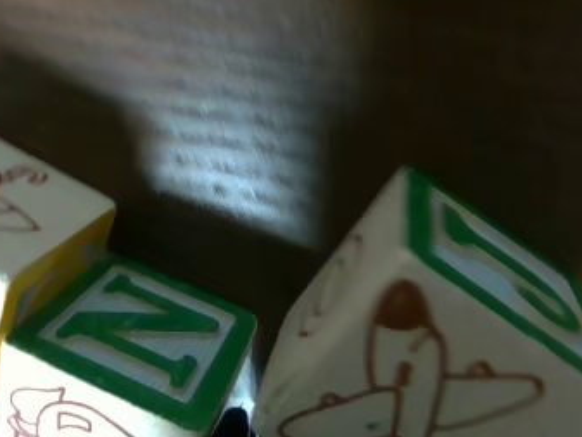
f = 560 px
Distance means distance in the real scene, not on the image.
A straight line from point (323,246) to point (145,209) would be 3.0 cm long.
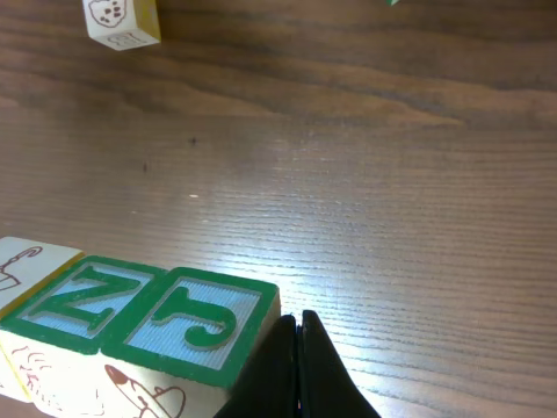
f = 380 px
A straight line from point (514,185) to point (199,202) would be 19.0 cm long.
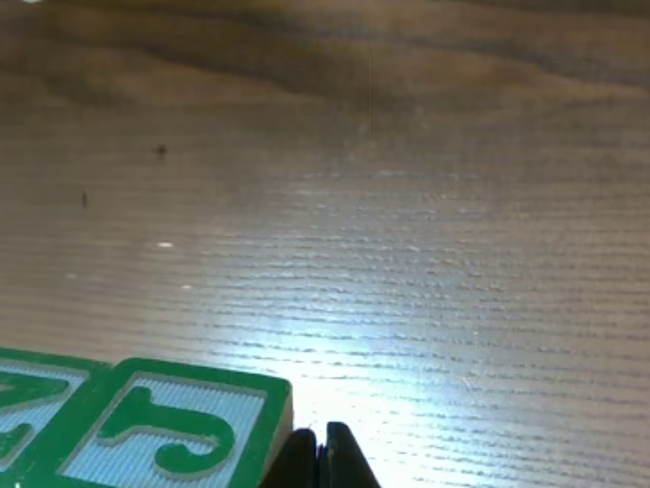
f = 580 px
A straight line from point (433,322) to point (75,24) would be 17.1 cm long.
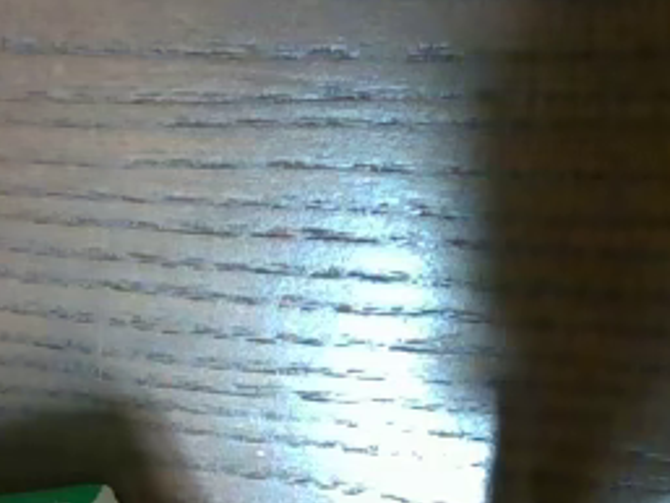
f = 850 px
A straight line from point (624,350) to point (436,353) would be 2.0 cm long.
